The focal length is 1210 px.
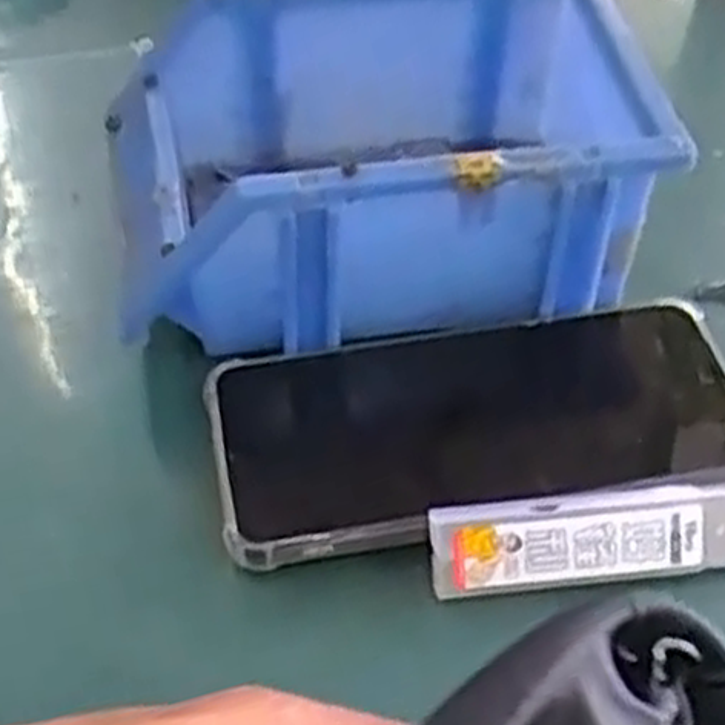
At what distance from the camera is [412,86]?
1.595ft

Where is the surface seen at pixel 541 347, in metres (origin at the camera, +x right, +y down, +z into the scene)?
(0.062, -0.005, 0.423)

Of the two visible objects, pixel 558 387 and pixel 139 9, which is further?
pixel 139 9

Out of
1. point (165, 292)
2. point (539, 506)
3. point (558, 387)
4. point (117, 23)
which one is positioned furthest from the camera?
point (117, 23)

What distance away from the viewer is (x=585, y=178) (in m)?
0.379

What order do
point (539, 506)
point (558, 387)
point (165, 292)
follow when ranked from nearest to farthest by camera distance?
point (539, 506) → point (165, 292) → point (558, 387)

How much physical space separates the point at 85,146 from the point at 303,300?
0.526 ft

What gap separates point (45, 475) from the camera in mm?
406

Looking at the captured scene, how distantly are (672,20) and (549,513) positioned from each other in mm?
366

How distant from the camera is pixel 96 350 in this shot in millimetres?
414

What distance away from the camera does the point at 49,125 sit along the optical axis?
52.3 cm

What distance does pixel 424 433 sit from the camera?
0.447m

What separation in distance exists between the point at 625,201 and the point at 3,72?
0.960ft

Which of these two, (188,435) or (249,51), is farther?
(249,51)

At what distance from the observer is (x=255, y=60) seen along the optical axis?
1.514ft

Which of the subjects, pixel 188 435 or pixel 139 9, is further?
pixel 139 9

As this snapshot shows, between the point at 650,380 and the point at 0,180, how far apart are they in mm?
258

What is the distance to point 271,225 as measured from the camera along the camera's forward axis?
1.213 feet

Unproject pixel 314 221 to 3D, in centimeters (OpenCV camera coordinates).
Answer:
(-1.5, -4.2, 37.2)

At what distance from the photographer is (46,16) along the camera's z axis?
590 mm

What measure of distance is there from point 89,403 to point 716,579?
212mm

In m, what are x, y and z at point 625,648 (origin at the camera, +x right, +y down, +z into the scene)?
(0.049, 0.053, 0.222)

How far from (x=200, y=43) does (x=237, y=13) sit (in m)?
0.018
